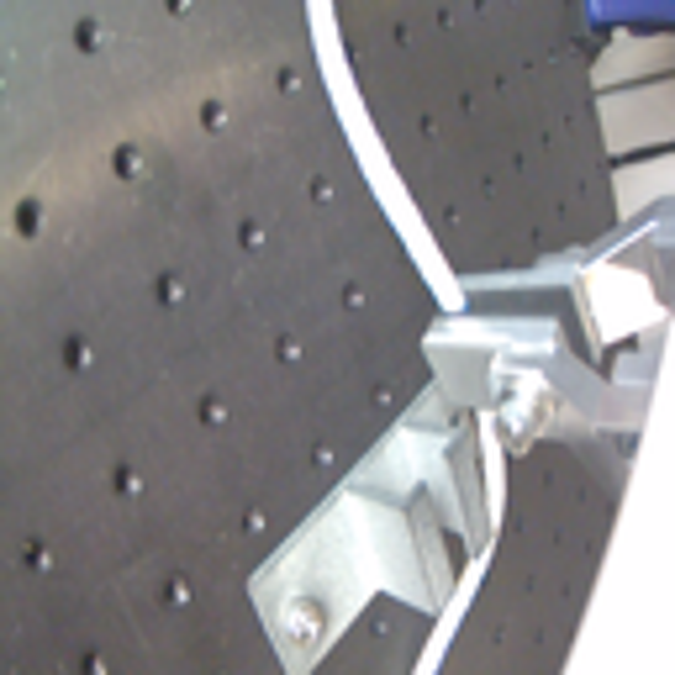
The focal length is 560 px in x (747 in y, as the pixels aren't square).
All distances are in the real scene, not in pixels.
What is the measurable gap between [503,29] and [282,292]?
0.422 feet

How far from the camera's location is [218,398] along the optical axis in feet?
0.431

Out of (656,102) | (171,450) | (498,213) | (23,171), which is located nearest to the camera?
(23,171)

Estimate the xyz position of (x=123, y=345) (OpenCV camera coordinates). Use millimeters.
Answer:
(-46, 1, 117)

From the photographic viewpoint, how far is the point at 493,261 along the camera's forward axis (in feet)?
0.636

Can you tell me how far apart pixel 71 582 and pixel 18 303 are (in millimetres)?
46

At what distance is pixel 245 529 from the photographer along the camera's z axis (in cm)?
13.6

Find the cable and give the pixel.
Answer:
[377, 187]

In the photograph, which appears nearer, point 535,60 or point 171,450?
point 171,450

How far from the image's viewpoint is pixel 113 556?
11.5cm

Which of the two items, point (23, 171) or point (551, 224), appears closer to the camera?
point (23, 171)

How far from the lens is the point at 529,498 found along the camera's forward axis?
21.0cm

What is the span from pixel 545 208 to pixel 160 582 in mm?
178

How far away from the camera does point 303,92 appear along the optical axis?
145mm

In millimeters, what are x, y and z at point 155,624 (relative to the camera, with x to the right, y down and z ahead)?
(-42, 50, 121)

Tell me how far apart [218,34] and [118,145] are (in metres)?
0.034

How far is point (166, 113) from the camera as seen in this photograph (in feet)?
0.402

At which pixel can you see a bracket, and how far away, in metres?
[377,545], 0.148 metres

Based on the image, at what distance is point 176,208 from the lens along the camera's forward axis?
4.91 inches
